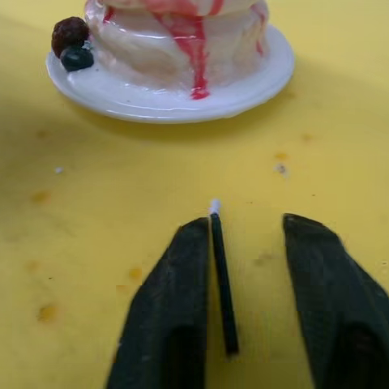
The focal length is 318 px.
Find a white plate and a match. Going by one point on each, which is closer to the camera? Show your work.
White plate: at (172, 96), depth ≈ 12.7 cm
Match: at (223, 275), depth ≈ 9.2 cm
Compare the depths: 9.2 < 12.7
Closer: match
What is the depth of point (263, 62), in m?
0.14
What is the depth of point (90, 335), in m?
0.08
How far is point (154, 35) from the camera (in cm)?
11.7
